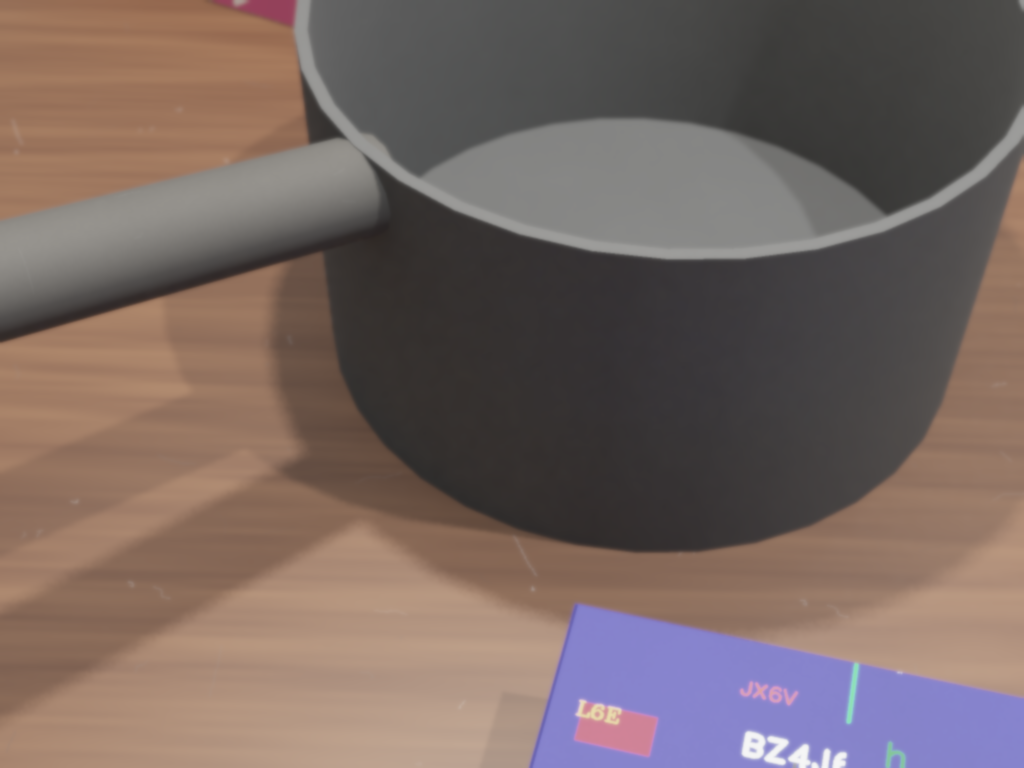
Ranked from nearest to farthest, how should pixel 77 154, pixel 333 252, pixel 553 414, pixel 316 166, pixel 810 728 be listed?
1. pixel 810 728
2. pixel 316 166
3. pixel 553 414
4. pixel 333 252
5. pixel 77 154

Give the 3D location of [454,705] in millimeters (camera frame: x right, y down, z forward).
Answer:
(-13, 70, 369)

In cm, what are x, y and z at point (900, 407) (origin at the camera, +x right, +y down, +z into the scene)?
(9.0, 0.5, 39.2)

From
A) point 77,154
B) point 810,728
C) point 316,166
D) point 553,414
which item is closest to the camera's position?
point 810,728

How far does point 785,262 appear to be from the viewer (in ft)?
1.089

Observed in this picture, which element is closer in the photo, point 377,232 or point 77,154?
point 377,232

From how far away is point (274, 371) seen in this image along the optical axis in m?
0.439

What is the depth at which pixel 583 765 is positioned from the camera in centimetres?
31.7

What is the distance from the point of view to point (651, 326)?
0.343m

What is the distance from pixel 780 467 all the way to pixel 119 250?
0.507ft

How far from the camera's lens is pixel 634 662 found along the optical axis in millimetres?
334

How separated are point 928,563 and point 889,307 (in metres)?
0.074

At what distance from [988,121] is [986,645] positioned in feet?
0.416

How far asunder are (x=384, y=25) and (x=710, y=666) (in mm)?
198

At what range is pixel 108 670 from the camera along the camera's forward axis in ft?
1.228

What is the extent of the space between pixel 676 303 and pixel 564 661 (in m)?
0.074

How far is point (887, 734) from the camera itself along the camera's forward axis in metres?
0.323

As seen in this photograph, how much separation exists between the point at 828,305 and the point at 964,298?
0.181 ft

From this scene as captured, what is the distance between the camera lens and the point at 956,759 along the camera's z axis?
319 millimetres

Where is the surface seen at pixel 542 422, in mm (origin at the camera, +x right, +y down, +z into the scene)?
(7, 8, 372)

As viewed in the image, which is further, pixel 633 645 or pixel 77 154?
pixel 77 154

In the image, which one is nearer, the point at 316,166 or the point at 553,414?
the point at 316,166

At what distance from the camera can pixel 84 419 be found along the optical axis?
1.399ft
